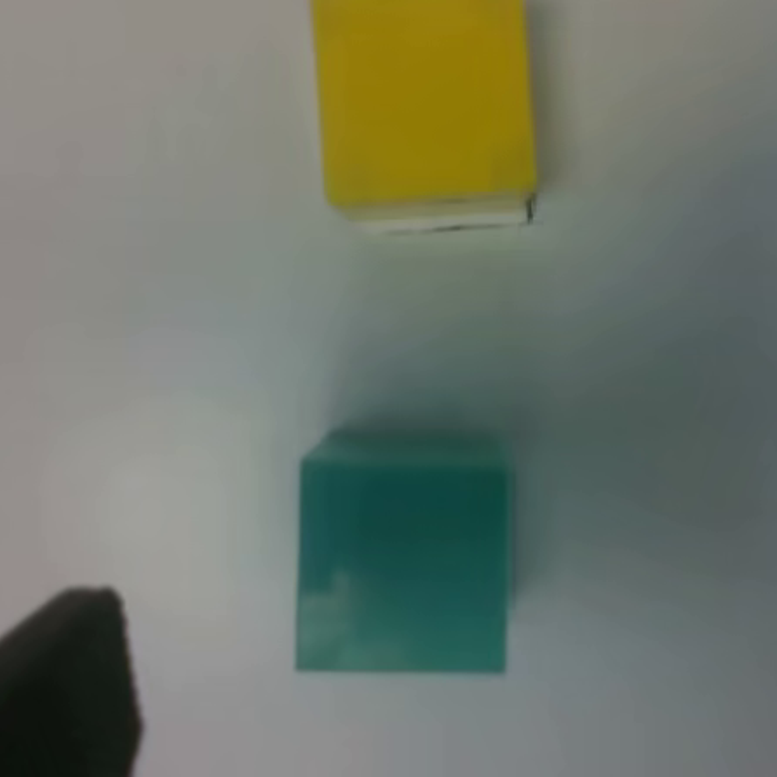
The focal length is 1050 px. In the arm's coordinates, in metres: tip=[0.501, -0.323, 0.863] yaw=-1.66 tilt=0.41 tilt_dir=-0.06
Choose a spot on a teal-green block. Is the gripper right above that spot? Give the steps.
Teal-green block: pixel (401, 549)
Spot straight below the gripper: (486, 537)
Offset right in the picture ≈ -0.016 m
Offset up in the picture ≈ -0.001 m
Picture right, in the arm's axes = (cos(yaw), sin(yaw)) = (cos(-1.66), sin(-1.66)) = (-0.089, -0.996)
Picture up, in the arm's axes = (-sin(yaw), cos(yaw)) = (0.996, -0.089)
Move = offset right × picture right + offset up × picture up = -0.016 × (-0.089, -0.996) + (-0.001) × (0.996, -0.089) = (0.000, 0.016) m
Target = tip + move = (0.501, -0.323) + (0.000, 0.016) = (0.501, -0.307) m
Length of the move = √(0.000² + 0.016²) = 0.016 m
Lined up (within 0.02 m)? 0.016 < 0.02, so yes
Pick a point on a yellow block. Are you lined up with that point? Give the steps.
Yellow block: pixel (422, 94)
Spot straight below the gripper: (486, 537)
Offset right in the picture ≈ -0.011 m
Offset up in the picture ≈ 0.082 m
Picture right, in the arm's axes = (cos(yaw), sin(yaw)) = (cos(-1.66), sin(-1.66)) = (-0.089, -0.996)
Picture up, in the arm's axes = (-sin(yaw), cos(yaw)) = (0.996, -0.089)
Move = offset right × picture right + offset up × picture up = -0.011 × (-0.089, -0.996) + 0.082 × (0.996, -0.089) = (0.083, 0.004) m
Target = tip + move = (0.501, -0.323) + (0.083, 0.004) = (0.584, -0.319) m
Length of the move = √(0.083² + 0.004²) = 0.083 m
Lined up (within 0.02 m)? 0.083 ≥ 0.02, so no
